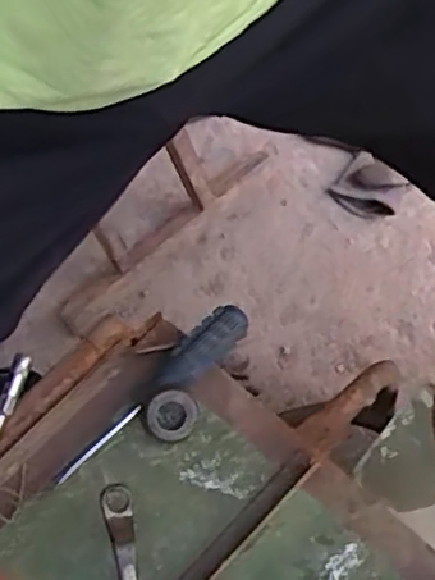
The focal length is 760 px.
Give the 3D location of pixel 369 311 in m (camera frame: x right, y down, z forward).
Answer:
(0.171, 0.027, 0.889)

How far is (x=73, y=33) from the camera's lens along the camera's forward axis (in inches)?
11.96

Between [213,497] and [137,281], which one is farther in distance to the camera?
[137,281]

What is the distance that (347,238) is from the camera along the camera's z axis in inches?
36.07

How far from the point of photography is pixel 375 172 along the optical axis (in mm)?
919

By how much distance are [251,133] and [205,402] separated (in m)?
0.488

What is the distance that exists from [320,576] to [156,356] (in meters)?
0.189

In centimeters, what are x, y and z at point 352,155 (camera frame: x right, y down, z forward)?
(15.5, -15.3, 93.6)

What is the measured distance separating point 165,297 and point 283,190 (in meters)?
0.192

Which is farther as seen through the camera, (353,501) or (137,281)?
(137,281)

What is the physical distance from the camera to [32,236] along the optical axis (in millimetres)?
484

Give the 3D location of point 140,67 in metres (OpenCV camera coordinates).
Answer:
(-0.033, -0.093, 0.338)

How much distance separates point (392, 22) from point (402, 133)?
0.064 metres

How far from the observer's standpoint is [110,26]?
298 mm

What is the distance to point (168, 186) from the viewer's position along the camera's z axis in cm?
91.6

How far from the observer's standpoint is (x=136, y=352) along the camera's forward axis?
54.9cm

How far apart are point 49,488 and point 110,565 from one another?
7.2cm

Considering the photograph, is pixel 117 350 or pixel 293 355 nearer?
pixel 117 350

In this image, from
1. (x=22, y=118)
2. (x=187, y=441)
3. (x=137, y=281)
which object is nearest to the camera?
(x=22, y=118)

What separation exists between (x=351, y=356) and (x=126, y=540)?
455mm

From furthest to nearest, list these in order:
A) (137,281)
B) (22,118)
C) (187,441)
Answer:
(137,281), (187,441), (22,118)

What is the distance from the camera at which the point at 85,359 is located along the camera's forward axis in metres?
0.546

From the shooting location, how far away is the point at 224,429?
537 mm
